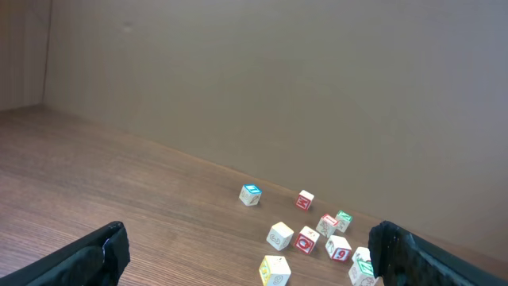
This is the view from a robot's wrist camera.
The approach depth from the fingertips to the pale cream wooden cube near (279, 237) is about 9.5 in.
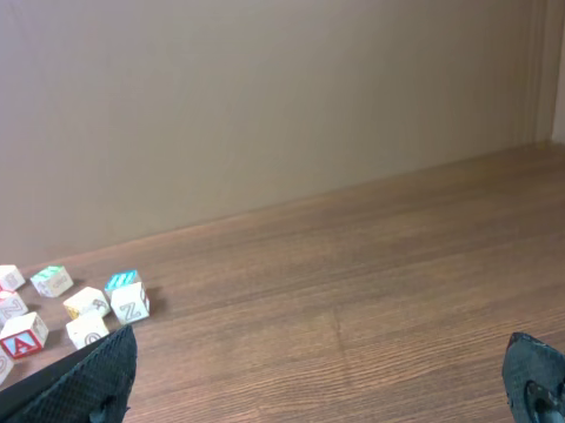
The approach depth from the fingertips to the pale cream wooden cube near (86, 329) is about 8.7 in.
